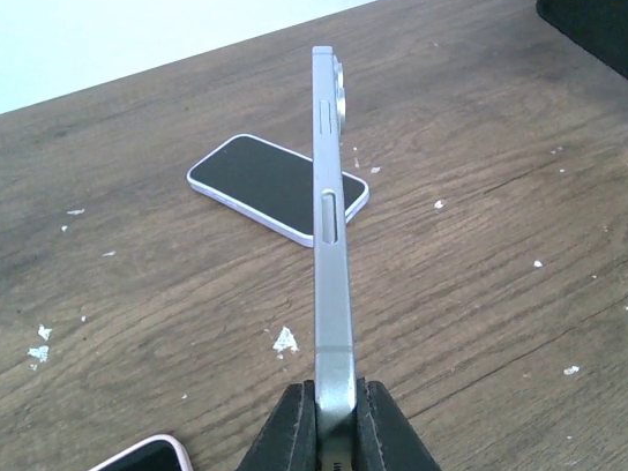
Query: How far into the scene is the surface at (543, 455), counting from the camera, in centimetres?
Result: Roughly 21.9 cm.
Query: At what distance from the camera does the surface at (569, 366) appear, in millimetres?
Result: Somewhere near 248 mm.
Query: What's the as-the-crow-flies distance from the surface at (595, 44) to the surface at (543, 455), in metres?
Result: Straight line: 0.341 m.
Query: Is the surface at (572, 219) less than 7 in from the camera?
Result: No
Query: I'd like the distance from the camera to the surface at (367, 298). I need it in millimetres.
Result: Approximately 299 mm.
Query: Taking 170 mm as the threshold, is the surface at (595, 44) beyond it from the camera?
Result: Yes
